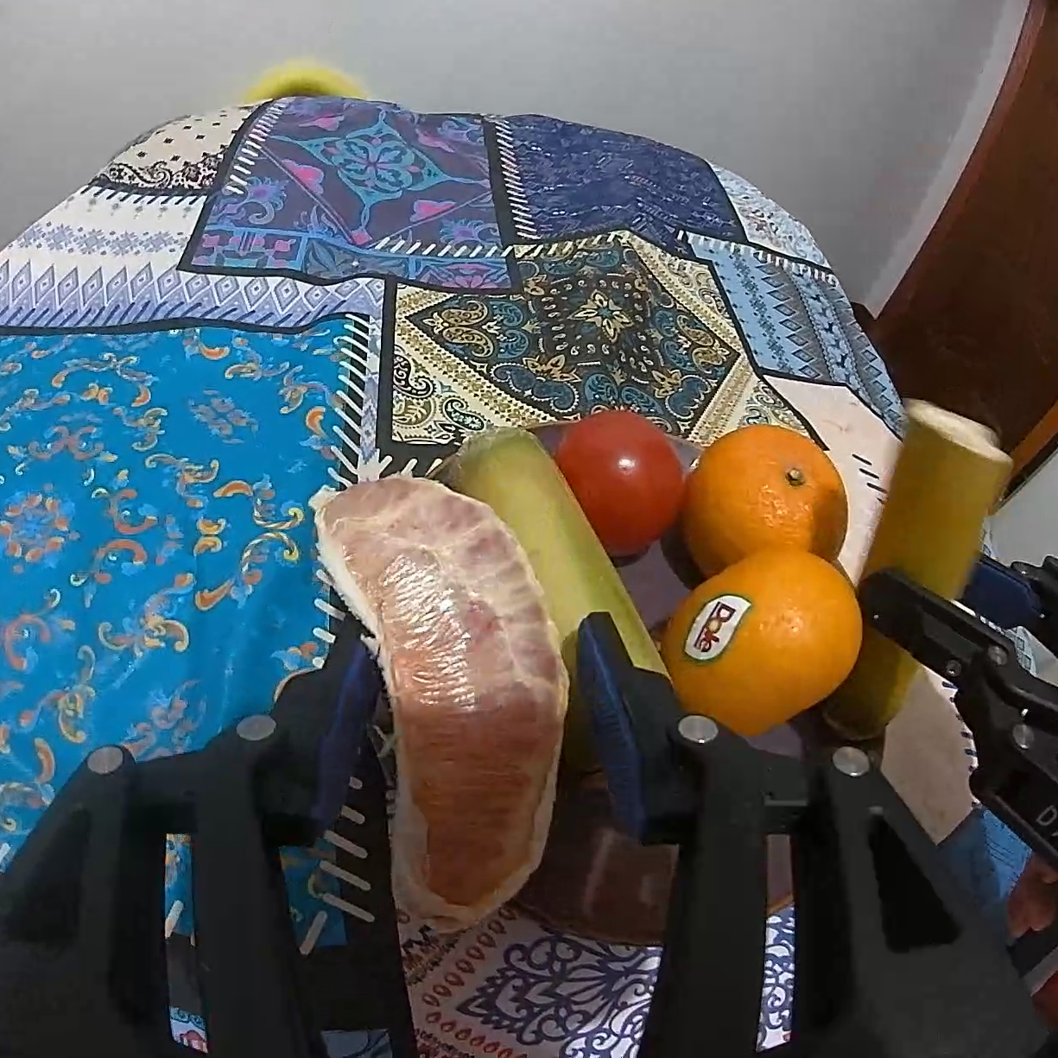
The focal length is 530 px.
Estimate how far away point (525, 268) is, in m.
0.307
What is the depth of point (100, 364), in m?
0.198
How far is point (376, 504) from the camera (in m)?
0.122
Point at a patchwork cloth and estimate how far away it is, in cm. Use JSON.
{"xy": [51, 548], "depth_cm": 13.8}
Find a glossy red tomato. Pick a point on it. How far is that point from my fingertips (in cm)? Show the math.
Where the fingertips would meet: at (481, 631), depth ≈ 13.1 cm
Glossy red tomato: at (622, 467), depth ≈ 16.7 cm
Forward = object depth - fingertip depth = 16.7 - 13.1 = 3.6 cm
Right of the fingertips ≈ 4.5 cm
Down from the fingertips ≈ -4.3 cm
Distance = √(forward² + right² + down²) = √(3.6² + 4.5² + (-4.3)²) = 7.2 cm
